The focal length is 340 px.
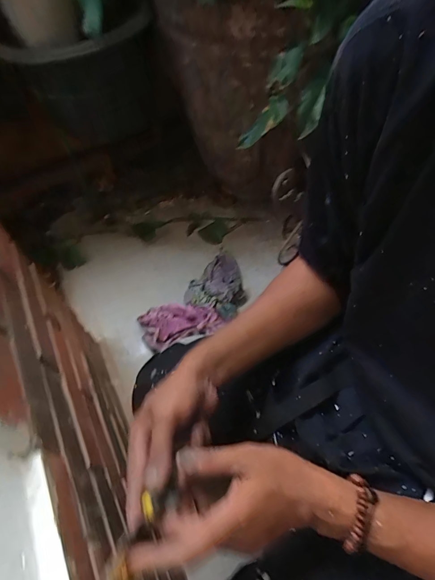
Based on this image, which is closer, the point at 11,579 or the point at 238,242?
the point at 11,579

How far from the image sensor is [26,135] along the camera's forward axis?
3.053 feet

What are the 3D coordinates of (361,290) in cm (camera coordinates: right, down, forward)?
(13.2, 0.0, 31.5)

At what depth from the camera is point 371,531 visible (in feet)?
0.945

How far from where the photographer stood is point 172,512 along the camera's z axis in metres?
0.331

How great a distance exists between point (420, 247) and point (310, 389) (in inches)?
9.33

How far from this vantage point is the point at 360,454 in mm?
394

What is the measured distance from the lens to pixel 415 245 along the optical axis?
247 millimetres

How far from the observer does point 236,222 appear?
1.009 metres

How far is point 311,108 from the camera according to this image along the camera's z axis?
628 mm

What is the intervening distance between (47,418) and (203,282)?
0.548 m

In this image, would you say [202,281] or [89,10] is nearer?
[89,10]

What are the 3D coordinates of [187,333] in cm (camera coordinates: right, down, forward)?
(-6.9, 10.1, 79.1)

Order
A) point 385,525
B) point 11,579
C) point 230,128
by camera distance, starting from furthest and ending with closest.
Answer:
1. point 230,128
2. point 385,525
3. point 11,579

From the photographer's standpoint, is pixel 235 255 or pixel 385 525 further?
pixel 235 255

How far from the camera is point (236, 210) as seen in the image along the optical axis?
1.019 m

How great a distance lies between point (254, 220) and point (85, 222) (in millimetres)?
527

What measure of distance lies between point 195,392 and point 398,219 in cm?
25.7

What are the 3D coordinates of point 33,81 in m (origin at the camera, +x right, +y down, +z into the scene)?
(-0.395, -0.446, 0.732)

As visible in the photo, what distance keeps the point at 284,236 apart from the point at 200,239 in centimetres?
24.4

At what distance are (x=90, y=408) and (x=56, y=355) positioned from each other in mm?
107

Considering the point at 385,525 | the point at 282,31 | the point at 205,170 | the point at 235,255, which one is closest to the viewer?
the point at 385,525

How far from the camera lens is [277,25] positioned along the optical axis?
0.646m
